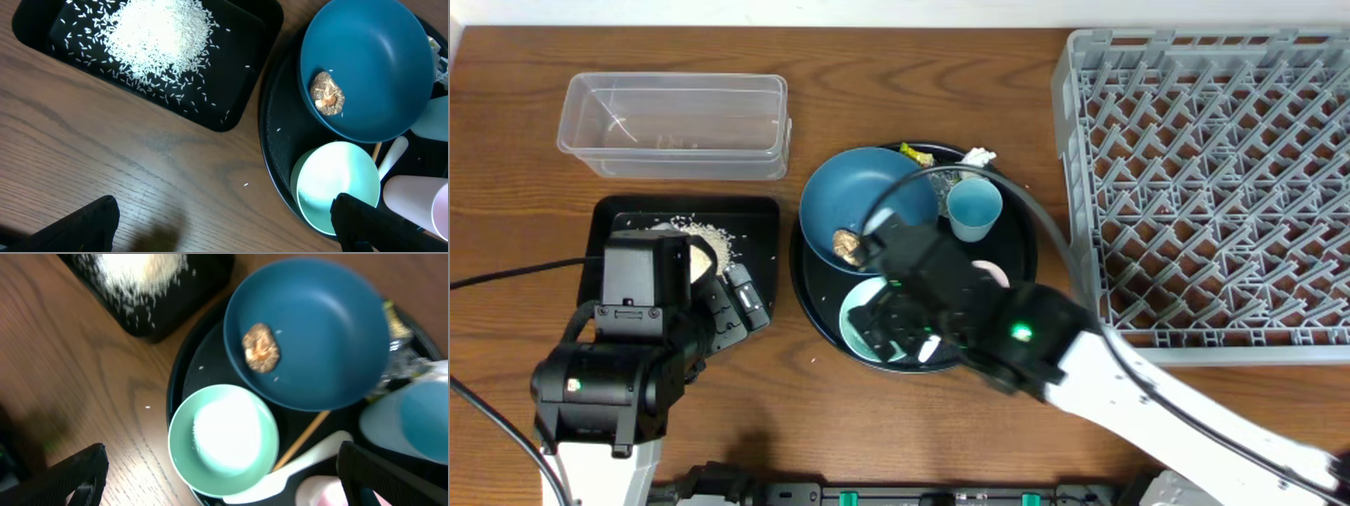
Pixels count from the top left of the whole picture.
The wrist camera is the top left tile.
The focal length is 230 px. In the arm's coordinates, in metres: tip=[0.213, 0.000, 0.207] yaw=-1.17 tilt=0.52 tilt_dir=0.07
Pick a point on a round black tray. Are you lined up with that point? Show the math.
Round black tray: at (269, 140)
Going straight down, the gripper lands at: (196, 155)
Gap right in the image ≈ 0.104 m
Gap up in the image ≈ 0.021 m
Image right, in the arm's axes = (cos(yaw), sin(yaw)) = (cos(-1.17), sin(-1.17)) = (0.390, -0.921)
Image up, in the arm's axes = (-sin(yaw), cos(yaw)) = (0.921, 0.390)
Move = gap right * image right + gap up * image up = 0.104 * (0.390, -0.921) + 0.021 * (0.921, 0.390) = (0.060, -0.088) m
New position = tip + move = (0.213, 0.000) + (0.060, -0.088) = (0.273, -0.088) m
Length of the move = sqrt(0.060^2 + (-0.088)^2) = 0.107 m
Lined up (within 0.02 m)? 0.107 >= 0.02, so no
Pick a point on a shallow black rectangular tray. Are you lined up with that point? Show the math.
Shallow black rectangular tray: at (238, 111)
Going straight down, the gripper lands at: (196, 155)
Gap right in the image ≈ 0.056 m
Gap up in the image ≈ 0.060 m
Image right, in the arm's axes = (cos(yaw), sin(yaw)) = (cos(-1.17), sin(-1.17)) = (0.390, -0.921)
Image up, in the arm's axes = (-sin(yaw), cos(yaw)) = (0.921, 0.390)
Move = gap right * image right + gap up * image up = 0.056 * (0.390, -0.921) + 0.060 * (0.921, 0.390) = (0.077, -0.028) m
New position = tip + move = (0.213, 0.000) + (0.077, -0.028) = (0.290, -0.028) m
Length of the move = sqrt(0.077^2 + (-0.028)^2) = 0.082 m
Lined up (within 0.02 m)? 0.082 >= 0.02, so no
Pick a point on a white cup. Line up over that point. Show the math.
White cup: at (420, 203)
Going straight down, the gripper lands at: (196, 155)
Gap right in the image ≈ 0.279 m
Gap up in the image ≈ -0.055 m
Image right, in the arm's axes = (cos(yaw), sin(yaw)) = (cos(-1.17), sin(-1.17)) = (0.390, -0.921)
Image up, in the arm's axes = (-sin(yaw), cos(yaw)) = (0.921, 0.390)
Move = gap right * image right + gap up * image up = 0.279 * (0.390, -0.921) + (-0.055) * (0.921, 0.390) = (0.058, -0.278) m
New position = tip + move = (0.213, 0.000) + (0.058, -0.278) = (0.271, -0.278) m
Length of the move = sqrt(0.058^2 + (-0.278)^2) = 0.284 m
Lined up to begin with (within 0.02 m)? 0.284 >= 0.02, so no
